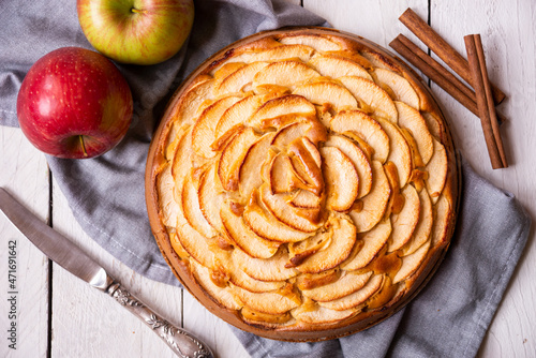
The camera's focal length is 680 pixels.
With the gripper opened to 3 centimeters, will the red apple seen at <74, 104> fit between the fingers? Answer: no
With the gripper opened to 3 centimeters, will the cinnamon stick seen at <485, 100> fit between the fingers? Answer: yes
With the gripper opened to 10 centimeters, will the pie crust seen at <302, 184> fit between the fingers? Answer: no
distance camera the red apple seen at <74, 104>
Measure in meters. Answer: about 0.458 meters
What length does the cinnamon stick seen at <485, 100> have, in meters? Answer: about 0.100 meters
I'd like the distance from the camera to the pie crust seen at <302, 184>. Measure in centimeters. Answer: about 44.5 centimeters
